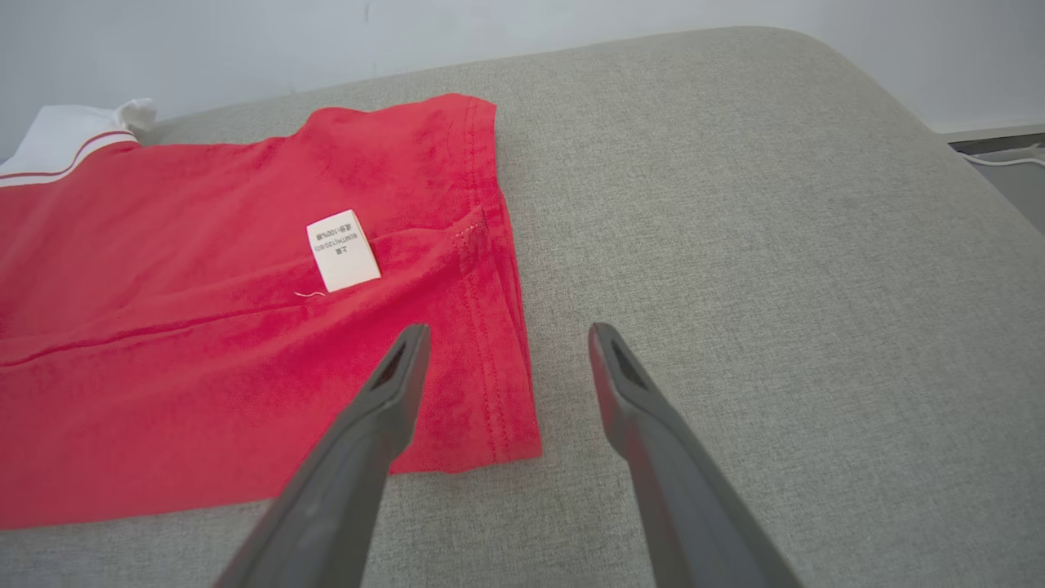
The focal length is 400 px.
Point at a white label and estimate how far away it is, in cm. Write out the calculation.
Position in the image: (340, 248)
Edges: (329, 217), (354, 284)
Size in the image = √((354 - 329)² + (284 - 217)²) = 72 px
Real size ≈ 3.1 cm
Distance from the camera = focal length · real size / size in the image = 400 · 3.1 / 72 = 17.2 cm
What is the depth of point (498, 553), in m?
0.143
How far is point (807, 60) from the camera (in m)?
0.311
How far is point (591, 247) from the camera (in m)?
0.202
